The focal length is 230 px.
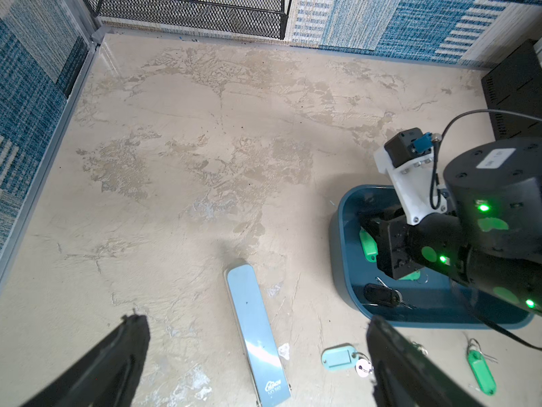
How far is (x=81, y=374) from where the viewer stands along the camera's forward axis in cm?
6.0

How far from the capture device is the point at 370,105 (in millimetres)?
462

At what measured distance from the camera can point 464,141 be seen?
0.462 metres

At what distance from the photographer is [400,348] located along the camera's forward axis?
8.2 cm

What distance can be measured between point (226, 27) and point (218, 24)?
0.054 ft

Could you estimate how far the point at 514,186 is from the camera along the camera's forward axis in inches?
5.66

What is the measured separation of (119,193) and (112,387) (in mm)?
332

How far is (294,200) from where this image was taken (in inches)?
14.66

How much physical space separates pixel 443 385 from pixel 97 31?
679mm

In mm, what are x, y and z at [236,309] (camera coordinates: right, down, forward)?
(-39, 109, 252)

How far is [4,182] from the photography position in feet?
1.051

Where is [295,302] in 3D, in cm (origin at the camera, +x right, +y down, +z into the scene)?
(3.3, 12.8, 32.2)

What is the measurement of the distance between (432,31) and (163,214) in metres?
0.632

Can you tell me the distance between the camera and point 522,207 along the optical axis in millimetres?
144

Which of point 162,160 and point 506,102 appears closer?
point 162,160

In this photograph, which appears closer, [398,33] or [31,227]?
[31,227]

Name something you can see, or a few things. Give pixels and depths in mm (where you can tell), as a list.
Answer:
- long pale blue case (256, 334): 248 mm
- green-tagged key (369, 245)
- black-tagged key (382, 294): 336 mm

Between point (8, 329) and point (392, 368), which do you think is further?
point (8, 329)
